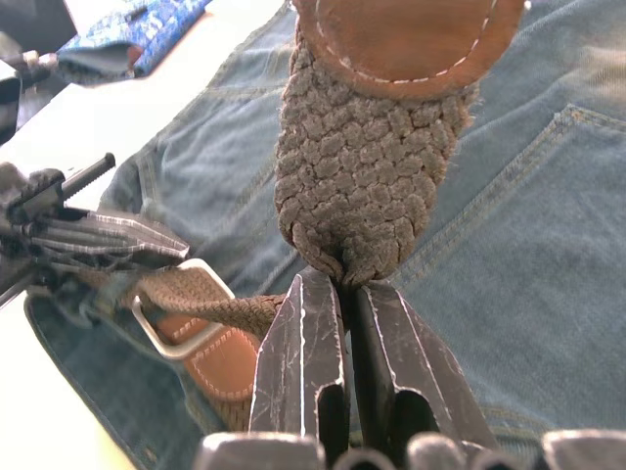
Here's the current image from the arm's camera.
Tell me which of the spot at pixel (550, 48) and the braided belt at (368, 185) is more distant from the lens.
=> the spot at pixel (550, 48)
closer one? the spot at pixel (556, 279) / the spot at pixel (422, 221)
=> the spot at pixel (422, 221)
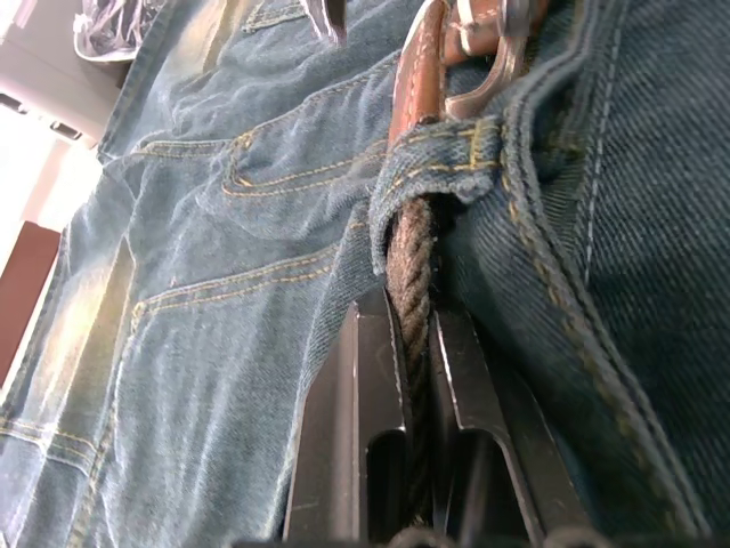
Tell me which of the braided belt at (414, 284) and the spot at pixel (183, 512) is more distant from the lens.
=> the spot at pixel (183, 512)
closer one? the spot at pixel (251, 356) / the spot at pixel (81, 260)
=> the spot at pixel (251, 356)
